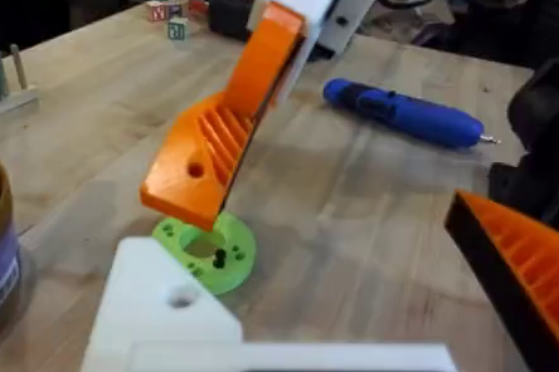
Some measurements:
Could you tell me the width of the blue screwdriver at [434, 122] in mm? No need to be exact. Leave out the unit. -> 44
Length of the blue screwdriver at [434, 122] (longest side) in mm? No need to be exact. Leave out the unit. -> 234
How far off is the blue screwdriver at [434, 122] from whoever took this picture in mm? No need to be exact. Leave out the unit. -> 563
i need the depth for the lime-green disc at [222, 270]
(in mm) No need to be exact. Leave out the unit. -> 357
